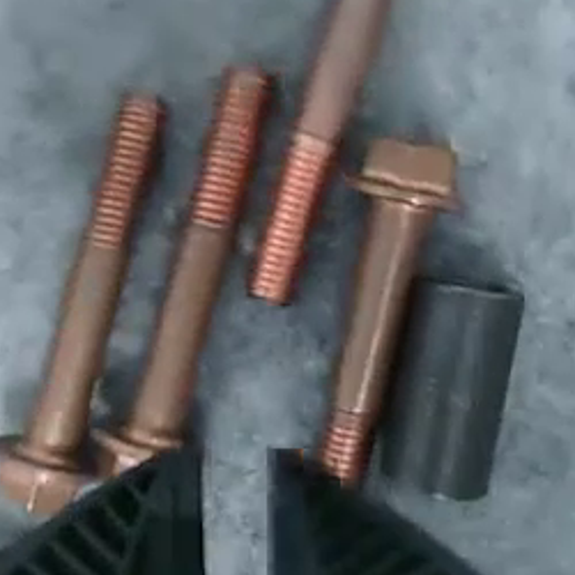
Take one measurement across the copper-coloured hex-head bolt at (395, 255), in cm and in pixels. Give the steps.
Actual size ≈ 4.8 cm
Endpoints: (374, 432), (409, 144)
Size in pixels = √((409 − 374)² + (432 − 144)²) = 290 px
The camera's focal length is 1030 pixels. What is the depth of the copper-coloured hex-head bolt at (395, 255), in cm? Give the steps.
Distance from the camera = focal length × actual size ÷ size in pixels = 1030 × 4.8 ÷ 290 = 17.0 cm
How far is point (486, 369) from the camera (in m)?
0.164
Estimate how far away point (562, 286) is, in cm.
17.4
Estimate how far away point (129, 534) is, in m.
0.113
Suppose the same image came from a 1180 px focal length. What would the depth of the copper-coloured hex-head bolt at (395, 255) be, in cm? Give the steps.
Distance from the camera = focal length × actual size ÷ size in pixels = 1180 × 4.8 ÷ 290 = 19.5 cm
